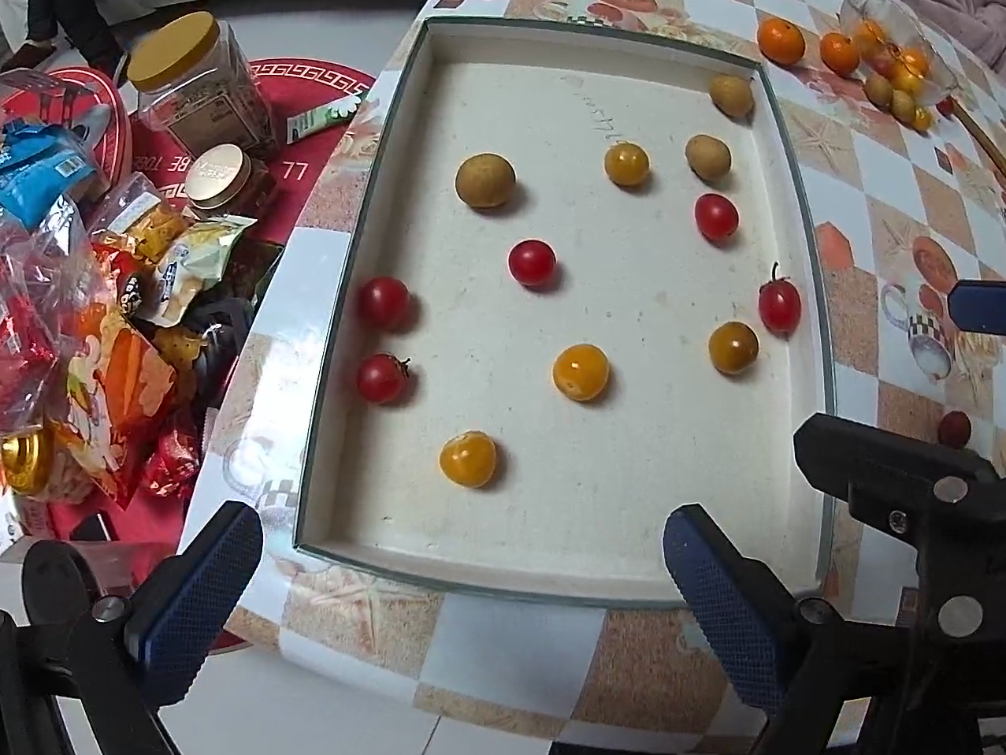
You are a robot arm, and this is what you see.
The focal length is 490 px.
Edge to edge, how wide is the yellow tomato at pixel (x=580, y=370)?
Answer: 2.3 centimetres
What distance separates the yellow tomato at pixel (x=580, y=370) from the camera?
Answer: 18.5 centimetres
Find the distance between the white tray at pixel (x=580, y=497) and the camera.
Answer: 18.9 centimetres
Straight-line distance, the yellow tomato at pixel (x=580, y=370) to the white tray at pixel (x=580, y=497)?
Answer: 5.2 centimetres
